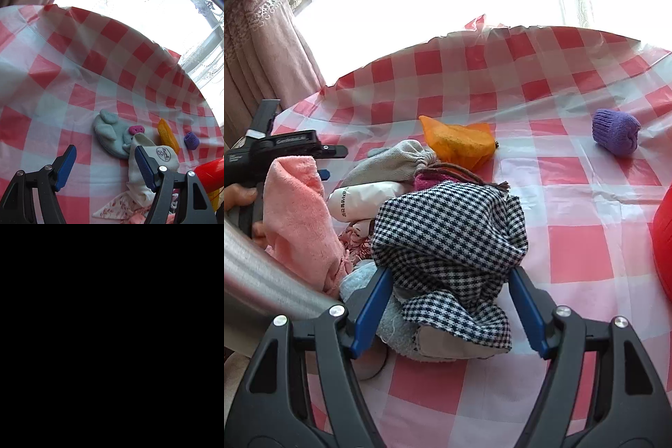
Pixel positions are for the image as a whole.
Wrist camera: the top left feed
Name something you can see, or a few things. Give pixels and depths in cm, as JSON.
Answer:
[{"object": "grey drawstring pouch", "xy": [162, 155], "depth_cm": 15.5}, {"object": "red-and-white checked tablecloth", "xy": [41, 96], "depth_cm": 15.1}, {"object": "floral cloth", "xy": [117, 208], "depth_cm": 12.2}, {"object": "pale blue sock", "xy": [108, 136], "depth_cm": 17.2}]

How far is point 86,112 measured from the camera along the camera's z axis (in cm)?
20.6

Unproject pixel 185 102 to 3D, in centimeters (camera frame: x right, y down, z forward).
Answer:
(34.8, -5.2, 41.1)

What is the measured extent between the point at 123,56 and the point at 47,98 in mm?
229

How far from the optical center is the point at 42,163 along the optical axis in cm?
11.6

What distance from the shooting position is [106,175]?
0.503 feet

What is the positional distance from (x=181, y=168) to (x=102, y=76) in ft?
1.219

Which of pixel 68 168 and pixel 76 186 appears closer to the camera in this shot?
pixel 68 168

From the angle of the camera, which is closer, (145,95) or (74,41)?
(74,41)

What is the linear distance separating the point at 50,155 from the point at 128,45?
31.7 centimetres

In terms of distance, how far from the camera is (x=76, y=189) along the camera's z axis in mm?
119

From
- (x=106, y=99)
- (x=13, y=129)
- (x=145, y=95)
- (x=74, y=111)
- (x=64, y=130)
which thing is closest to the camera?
(x=13, y=129)

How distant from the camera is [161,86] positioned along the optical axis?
36.4 centimetres

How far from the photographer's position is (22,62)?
97 millimetres

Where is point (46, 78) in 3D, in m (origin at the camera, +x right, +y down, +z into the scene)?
(-0.108, -0.057, 0.145)

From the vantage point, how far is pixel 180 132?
1.177ft

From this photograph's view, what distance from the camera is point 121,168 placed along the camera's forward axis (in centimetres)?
17.3

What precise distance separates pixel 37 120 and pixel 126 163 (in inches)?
6.95
